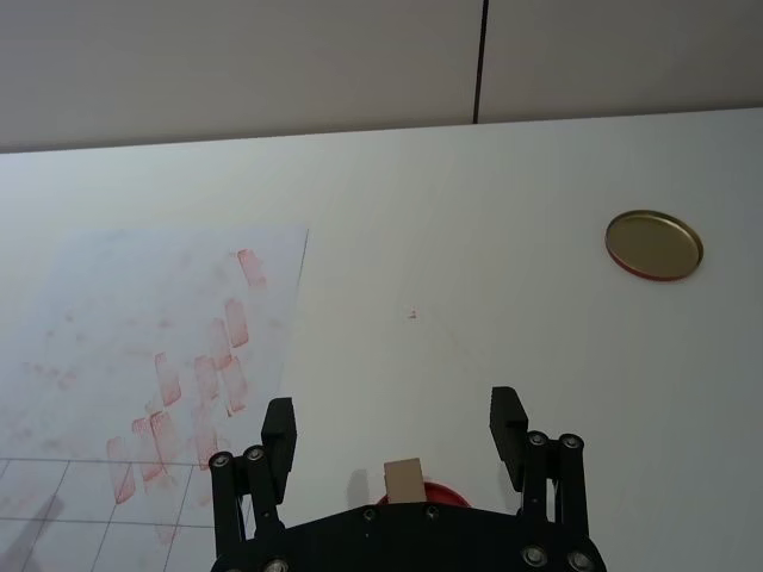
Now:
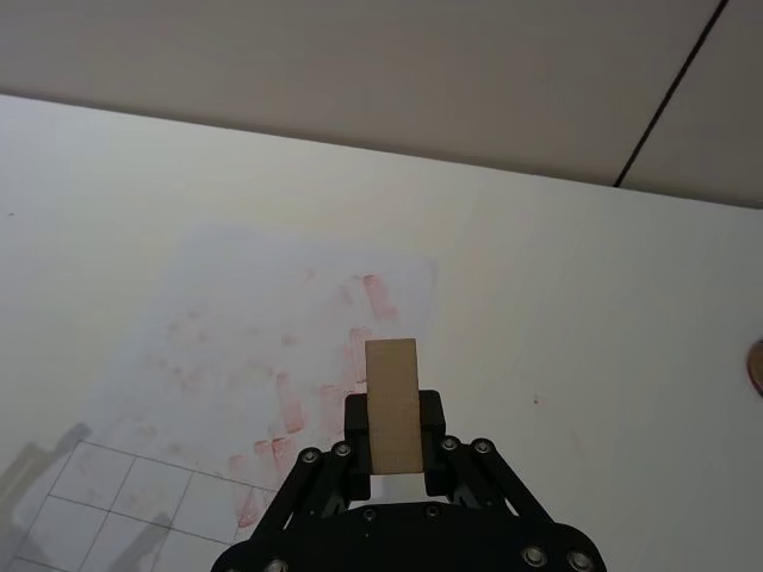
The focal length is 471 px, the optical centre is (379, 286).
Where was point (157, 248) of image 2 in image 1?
[33, 266]
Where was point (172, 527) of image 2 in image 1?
[48, 518]
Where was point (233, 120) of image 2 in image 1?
[106, 141]
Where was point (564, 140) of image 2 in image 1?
[409, 93]
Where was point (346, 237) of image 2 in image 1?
[217, 221]
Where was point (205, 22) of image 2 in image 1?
[45, 44]
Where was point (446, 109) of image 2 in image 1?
[293, 86]
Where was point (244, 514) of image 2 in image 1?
[122, 489]
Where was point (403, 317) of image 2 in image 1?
[275, 280]
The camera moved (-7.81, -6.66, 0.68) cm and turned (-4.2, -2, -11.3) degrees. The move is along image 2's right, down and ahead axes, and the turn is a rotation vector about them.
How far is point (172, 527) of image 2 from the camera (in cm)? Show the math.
In image 1: (48, 518)
Lens distortion: small
Corrected for the turn = (48, 518) rotated by (4.2, 2, 11.3) degrees = (47, 408)
Disparity in x = 47 - 172 = -125 px
Pixels from centre = 47 - 379 = -332 px
Depth = (focal length · move right - pixels from centre · move ahead) / disparity = (471 · (-7.81) - (-332) · 0.68) / (-125) = (-3678.51 - (-225.76)) / (-125) = -3452.75 / (-125) = 27.6 cm
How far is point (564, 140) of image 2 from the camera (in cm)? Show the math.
In image 1: (409, 93)
Lens distortion: small
Corrected for the turn = (409, 93) rotated by (4.2, 2, 11.3) degrees = (469, 62)
Disparity in x = 469 - 564 = -95 px
Pixels from centre = 469 - 379 = 90 px
Depth = (focal length · move right - pixels from centre · move ahead) / disparity = (471 · (-7.81) - 90 · 0.68) / (-95) = (-3678.51 - 61.2) / (-95) = -3739.71 / (-95) = 39.4 cm
